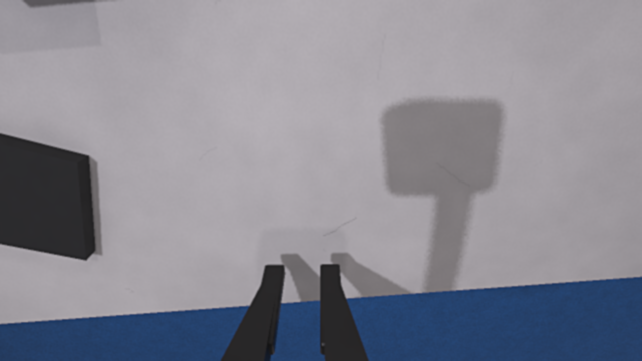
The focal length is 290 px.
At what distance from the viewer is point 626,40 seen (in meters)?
0.103

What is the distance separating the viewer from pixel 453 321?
1.462 meters

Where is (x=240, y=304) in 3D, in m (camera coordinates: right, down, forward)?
(-0.048, 0.073, 0.169)

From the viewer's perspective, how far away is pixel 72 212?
4.92 inches

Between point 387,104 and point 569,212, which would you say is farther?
point 569,212

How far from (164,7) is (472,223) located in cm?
15.8

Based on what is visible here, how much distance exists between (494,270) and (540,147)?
0.244 ft

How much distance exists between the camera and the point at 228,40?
10.0 cm

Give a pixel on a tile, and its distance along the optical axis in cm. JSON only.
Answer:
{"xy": [45, 199], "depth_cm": 12.1}

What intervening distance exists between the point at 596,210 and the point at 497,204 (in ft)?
0.169

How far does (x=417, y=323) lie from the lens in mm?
1461

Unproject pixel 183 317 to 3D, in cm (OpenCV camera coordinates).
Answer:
(-66.8, 66.3, 138.5)

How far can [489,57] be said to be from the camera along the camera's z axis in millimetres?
105

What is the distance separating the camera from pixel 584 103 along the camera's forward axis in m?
0.115

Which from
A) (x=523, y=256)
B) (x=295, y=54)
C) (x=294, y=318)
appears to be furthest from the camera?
(x=294, y=318)

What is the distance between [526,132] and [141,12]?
15.2 cm

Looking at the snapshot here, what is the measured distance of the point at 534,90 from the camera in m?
0.112

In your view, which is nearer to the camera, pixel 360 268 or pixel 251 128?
pixel 251 128
